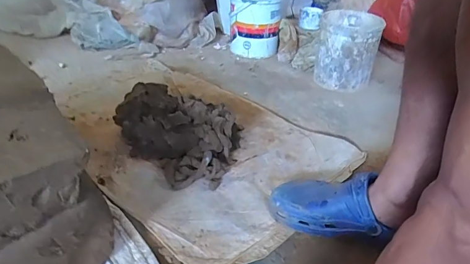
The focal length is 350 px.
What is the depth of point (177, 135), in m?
0.667
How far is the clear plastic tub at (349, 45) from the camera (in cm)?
101.4
